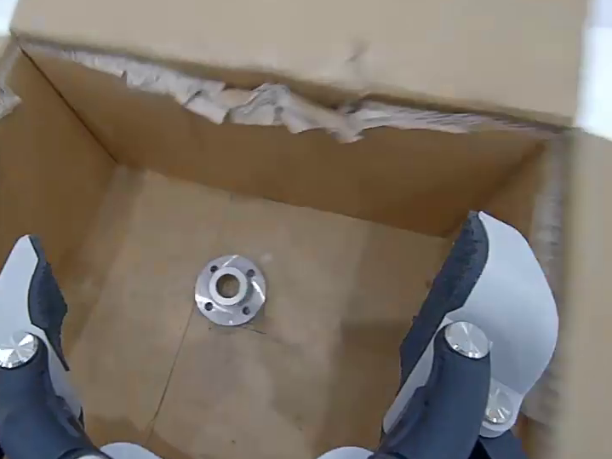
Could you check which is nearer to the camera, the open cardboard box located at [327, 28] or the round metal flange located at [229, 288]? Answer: the open cardboard box
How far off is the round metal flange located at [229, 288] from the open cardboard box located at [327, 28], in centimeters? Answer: 20.3 cm
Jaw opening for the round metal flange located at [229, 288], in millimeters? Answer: 56 mm
